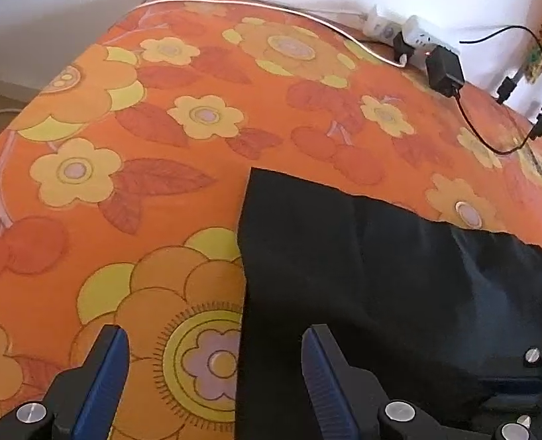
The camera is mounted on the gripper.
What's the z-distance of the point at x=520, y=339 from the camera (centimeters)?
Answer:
27.4cm
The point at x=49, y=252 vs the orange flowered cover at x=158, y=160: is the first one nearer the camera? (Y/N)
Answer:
Y
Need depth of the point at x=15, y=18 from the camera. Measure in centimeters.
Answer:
62.8cm
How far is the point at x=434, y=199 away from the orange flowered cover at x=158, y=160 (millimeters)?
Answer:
246mm
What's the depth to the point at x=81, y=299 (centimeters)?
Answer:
19.8cm
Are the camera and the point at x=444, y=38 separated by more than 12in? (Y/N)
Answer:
Y
